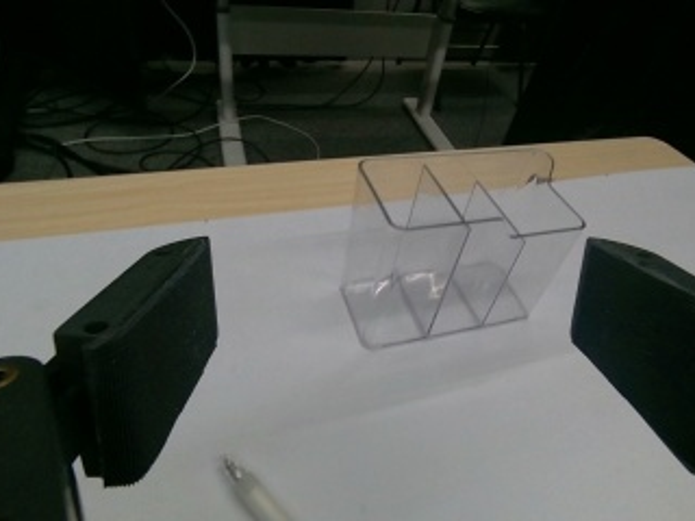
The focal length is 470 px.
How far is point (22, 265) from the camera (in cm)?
30.6
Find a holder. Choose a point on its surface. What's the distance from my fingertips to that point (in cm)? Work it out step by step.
Where the fingertips would meet: at (406, 269), depth ≈ 11.2 cm
Holder: at (468, 226), depth ≈ 23.8 cm
Ahead = object depth - fingertip depth = 23.8 - 11.2 = 12.6 cm
Right of the fingertips ≈ 4.2 cm
Down from the fingertips ≈ -1.9 cm
Total distance = sqrt(ahead^2 + right^2 + down^2) = sqrt(12.6^2 + 4.2^2 + (-1.9)^2) = 13.4 cm
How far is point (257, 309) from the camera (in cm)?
30.7
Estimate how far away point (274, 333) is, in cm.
29.6
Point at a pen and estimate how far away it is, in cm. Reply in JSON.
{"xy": [255, 496], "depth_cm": 22.3}
